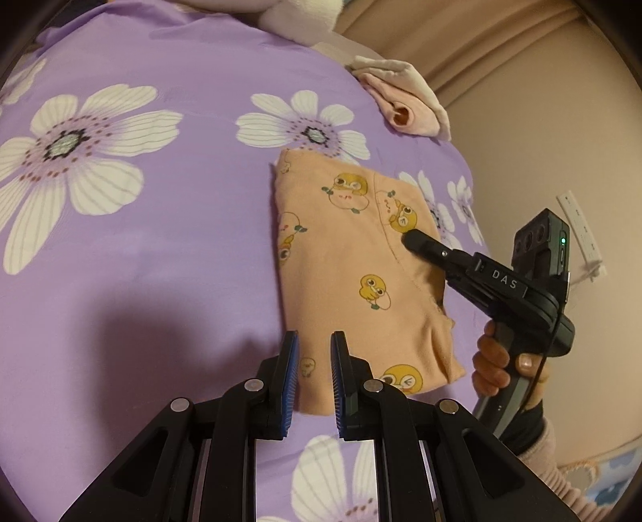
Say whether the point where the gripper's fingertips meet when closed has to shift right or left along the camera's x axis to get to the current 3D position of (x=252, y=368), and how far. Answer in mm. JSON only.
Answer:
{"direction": "left", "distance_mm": 46}

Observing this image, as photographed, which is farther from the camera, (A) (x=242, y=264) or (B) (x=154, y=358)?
(A) (x=242, y=264)

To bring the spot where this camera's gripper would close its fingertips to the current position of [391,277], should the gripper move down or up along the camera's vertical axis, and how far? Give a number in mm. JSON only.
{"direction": "up", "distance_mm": 34}

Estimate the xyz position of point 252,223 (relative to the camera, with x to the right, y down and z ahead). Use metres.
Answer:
(-0.059, -0.046, 0.209)

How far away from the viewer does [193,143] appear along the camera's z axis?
0.202 m

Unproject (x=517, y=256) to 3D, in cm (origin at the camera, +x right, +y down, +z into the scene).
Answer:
(19.9, -2.0, 19.1)

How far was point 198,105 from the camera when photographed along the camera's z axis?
22.4 centimetres

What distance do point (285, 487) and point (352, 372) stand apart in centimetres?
12.4

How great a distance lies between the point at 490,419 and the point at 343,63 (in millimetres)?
820

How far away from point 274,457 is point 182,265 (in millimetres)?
149

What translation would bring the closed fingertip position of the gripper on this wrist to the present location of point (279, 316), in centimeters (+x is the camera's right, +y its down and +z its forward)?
(-3.1, -0.4, 5.4)

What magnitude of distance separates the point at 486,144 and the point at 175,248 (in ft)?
4.872

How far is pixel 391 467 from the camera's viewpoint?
45 millimetres

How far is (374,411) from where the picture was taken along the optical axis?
0.071 metres

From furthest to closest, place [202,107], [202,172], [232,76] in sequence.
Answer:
[232,76] > [202,107] > [202,172]

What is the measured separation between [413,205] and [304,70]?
0.368 m

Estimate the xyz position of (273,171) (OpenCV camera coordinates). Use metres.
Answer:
(-0.052, -0.115, 0.253)

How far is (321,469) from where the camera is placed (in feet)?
0.482

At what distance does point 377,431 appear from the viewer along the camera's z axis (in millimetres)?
65

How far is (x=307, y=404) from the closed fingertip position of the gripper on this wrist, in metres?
0.055

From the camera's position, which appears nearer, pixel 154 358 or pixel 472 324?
pixel 154 358

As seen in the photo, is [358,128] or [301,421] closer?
[301,421]

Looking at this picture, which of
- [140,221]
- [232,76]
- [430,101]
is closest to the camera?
[140,221]

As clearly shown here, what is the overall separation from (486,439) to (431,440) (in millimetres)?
20

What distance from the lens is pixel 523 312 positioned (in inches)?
5.07

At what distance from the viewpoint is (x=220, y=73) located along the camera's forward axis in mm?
264

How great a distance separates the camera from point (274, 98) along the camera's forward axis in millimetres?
317
